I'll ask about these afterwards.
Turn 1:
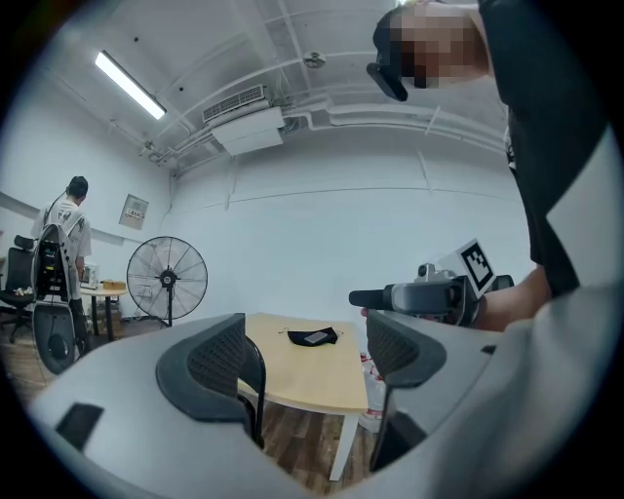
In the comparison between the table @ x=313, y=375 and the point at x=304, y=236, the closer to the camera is the table @ x=313, y=375.
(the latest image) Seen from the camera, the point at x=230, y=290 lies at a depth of 1.71 m.
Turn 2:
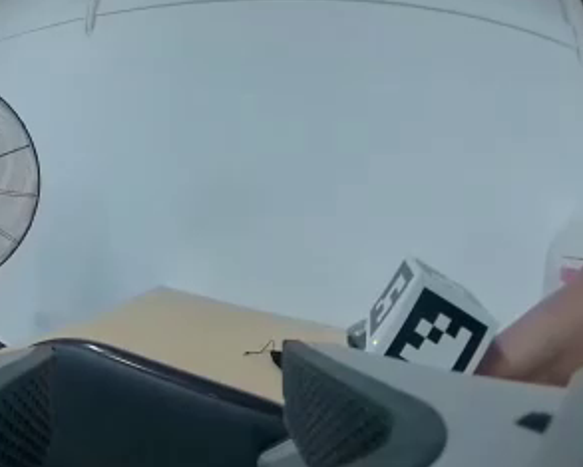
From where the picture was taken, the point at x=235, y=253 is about 1.27 m away.
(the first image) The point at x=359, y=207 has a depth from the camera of 1.60 m.
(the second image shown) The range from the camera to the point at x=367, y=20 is 1.28 m.
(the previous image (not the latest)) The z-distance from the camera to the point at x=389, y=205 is 1.53 m.
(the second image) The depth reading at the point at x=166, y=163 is 1.26 m.
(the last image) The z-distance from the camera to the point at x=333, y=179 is 1.28 m.
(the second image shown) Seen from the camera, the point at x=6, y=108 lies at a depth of 0.67 m.
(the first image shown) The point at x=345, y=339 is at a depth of 0.95 m.
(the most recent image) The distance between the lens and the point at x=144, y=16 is 1.25 m.
